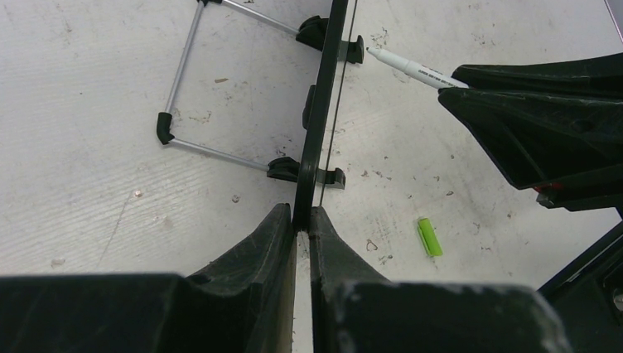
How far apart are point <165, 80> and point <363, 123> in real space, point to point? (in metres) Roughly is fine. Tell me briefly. ~0.20 meters
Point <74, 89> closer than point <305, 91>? Yep.
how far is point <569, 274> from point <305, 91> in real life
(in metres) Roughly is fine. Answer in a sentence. I get 0.42 meters.
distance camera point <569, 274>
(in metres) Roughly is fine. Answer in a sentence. The camera is 0.47 meters from point <569, 274>.
